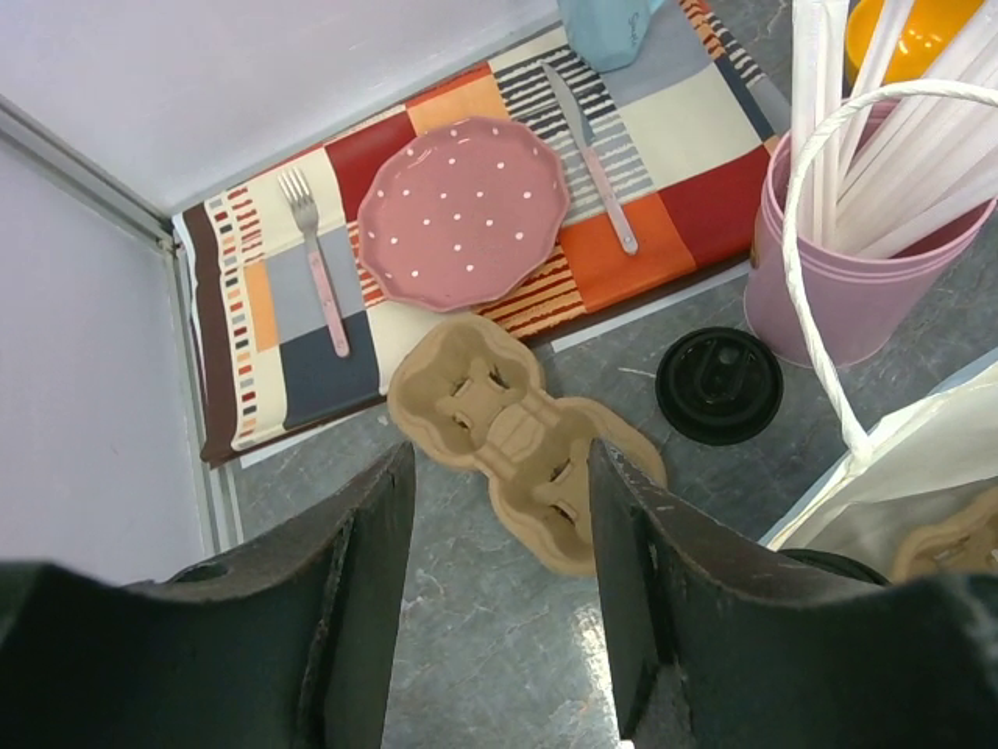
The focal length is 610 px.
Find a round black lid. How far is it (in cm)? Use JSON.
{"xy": [719, 383], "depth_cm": 43.8}
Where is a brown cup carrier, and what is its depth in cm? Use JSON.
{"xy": [470, 398], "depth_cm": 48.7}
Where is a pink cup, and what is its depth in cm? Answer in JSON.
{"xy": [861, 300], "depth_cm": 33.5}
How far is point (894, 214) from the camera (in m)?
0.340
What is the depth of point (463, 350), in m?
0.476
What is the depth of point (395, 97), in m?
0.638
